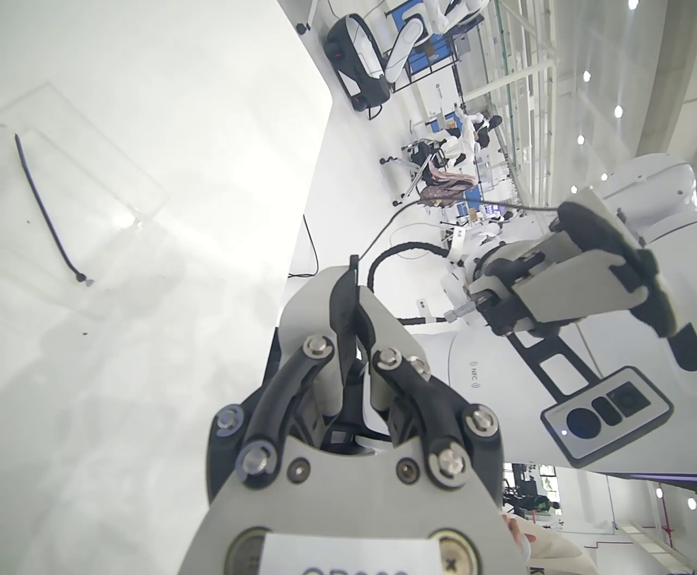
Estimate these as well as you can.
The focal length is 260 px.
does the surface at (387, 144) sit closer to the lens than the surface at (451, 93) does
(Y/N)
Y
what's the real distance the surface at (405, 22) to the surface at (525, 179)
~4.36 meters
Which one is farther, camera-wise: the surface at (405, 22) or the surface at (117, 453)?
The surface at (405, 22), by depth.
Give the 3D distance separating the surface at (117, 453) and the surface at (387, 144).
It comes to 3.66 meters.
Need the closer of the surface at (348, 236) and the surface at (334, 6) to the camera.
The surface at (348, 236), I think.
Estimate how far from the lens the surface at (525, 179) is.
Looks like 5.17 meters.
